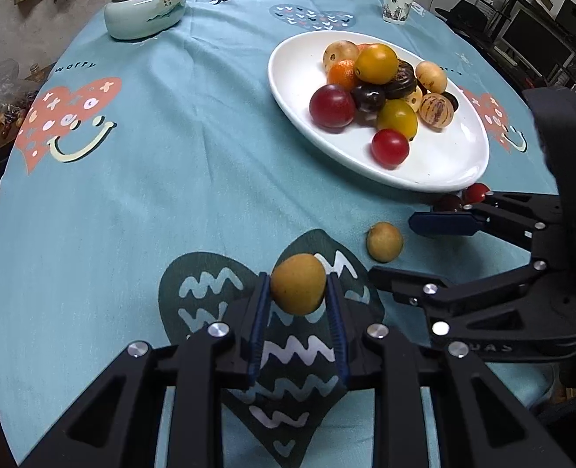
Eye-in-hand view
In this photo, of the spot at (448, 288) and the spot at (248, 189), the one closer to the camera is the spot at (448, 288).
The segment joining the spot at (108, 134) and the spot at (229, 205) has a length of 142 millimetres.
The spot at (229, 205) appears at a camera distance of 186 millimetres.
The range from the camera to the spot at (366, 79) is 193 millimetres.
